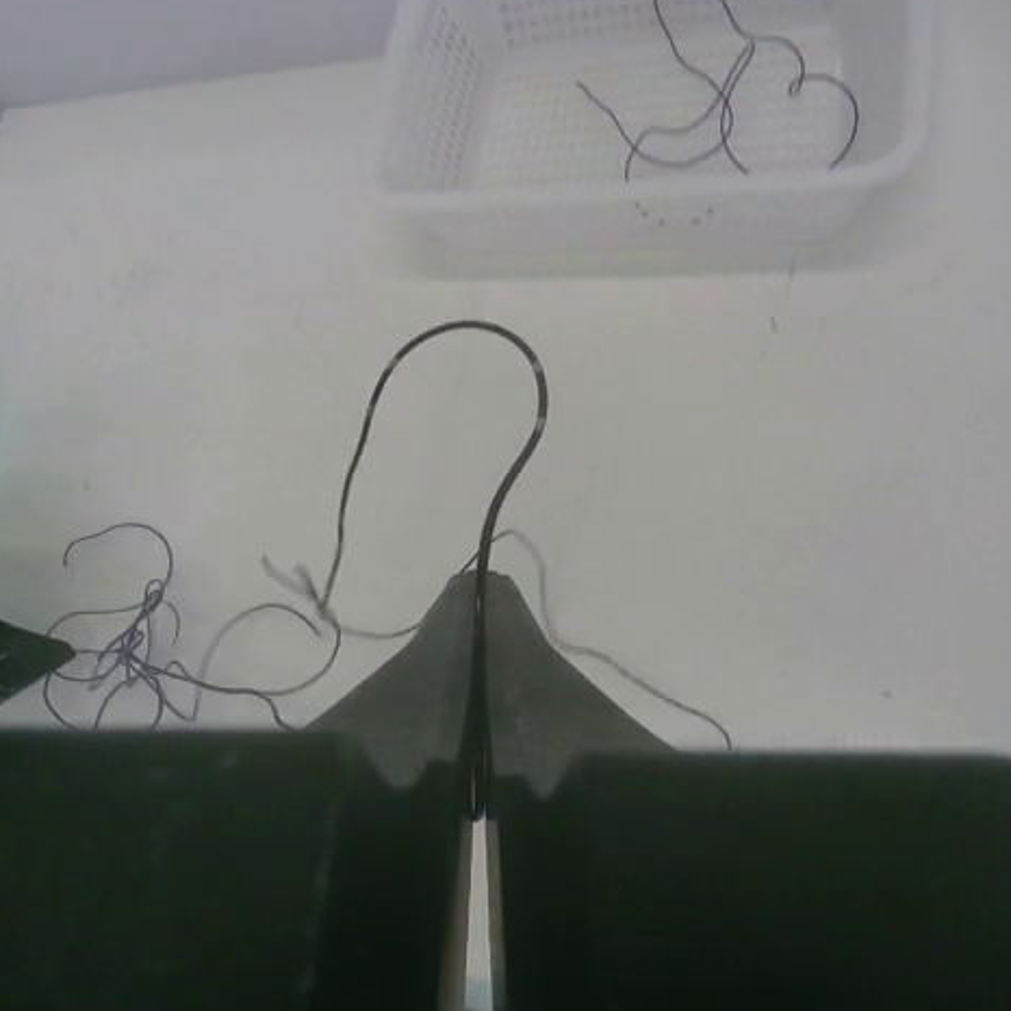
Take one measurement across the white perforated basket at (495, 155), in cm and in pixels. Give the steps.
Physical size ≈ 35.4 cm
Opposite edges: (385, 110), (927, 110)
Apparent size = 927 - 385 = 542 px
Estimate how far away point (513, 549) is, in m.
0.563
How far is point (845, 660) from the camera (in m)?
0.485
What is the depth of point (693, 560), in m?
0.530
